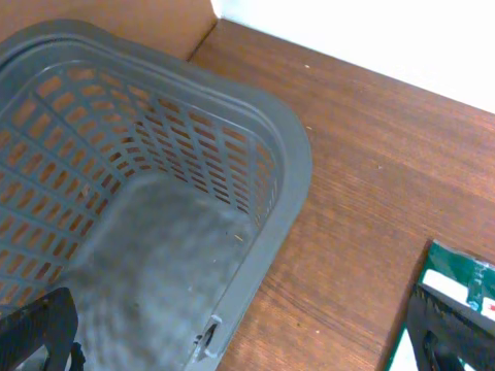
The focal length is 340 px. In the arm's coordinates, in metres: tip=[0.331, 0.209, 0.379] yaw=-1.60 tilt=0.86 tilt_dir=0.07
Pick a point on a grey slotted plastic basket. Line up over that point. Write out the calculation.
Grey slotted plastic basket: pixel (112, 168)
Going straight down, the gripper lands at: (273, 323)
Offset right in the picture ≈ -0.221 m
Offset up in the picture ≈ 0.203 m
Picture right, in the arm's axes = (cos(yaw), sin(yaw)) = (cos(-1.60), sin(-1.60)) = (-0.029, -1.000)
Picture up, in the arm's axes = (-sin(yaw), cos(yaw)) = (1.000, -0.029)
Move = offset right × picture right + offset up × picture up = -0.221 × (-0.029, -1.000) + 0.203 × (1.000, -0.029) = (0.209, 0.215) m
New position = tip + move = (0.331, 0.209) + (0.209, 0.215) = (0.540, 0.424) m
Length of the move = √(0.209² + 0.215²) = 0.300 m
Lined up already (within 0.02 m)? 0.300 ≥ 0.02, so no
